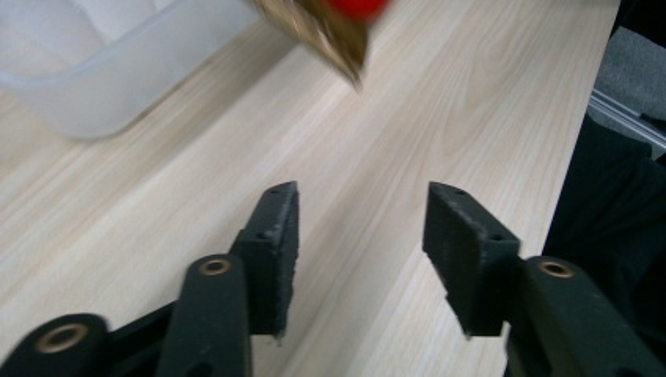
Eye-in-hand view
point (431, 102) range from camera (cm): 21.4
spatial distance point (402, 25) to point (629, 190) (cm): 23.3
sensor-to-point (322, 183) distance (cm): 17.9
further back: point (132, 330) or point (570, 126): point (570, 126)
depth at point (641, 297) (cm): 24.6
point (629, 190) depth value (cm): 28.2
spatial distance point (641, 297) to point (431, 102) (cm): 21.3
